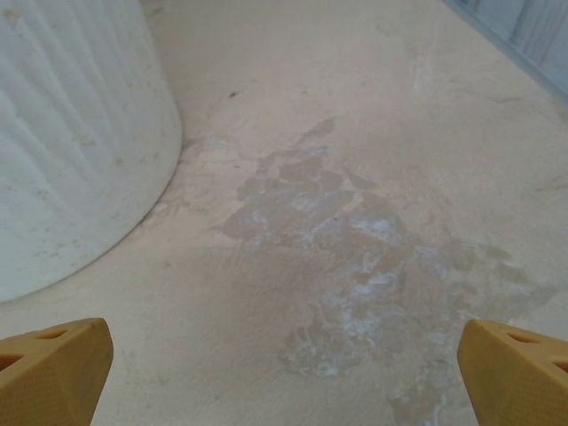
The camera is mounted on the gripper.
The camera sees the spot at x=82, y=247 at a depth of 187 mm.
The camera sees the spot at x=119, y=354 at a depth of 175 mm.
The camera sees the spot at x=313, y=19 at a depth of 349 mm.
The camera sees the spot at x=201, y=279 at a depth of 194 mm.
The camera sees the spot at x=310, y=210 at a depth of 212 mm.
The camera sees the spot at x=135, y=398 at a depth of 162 mm.
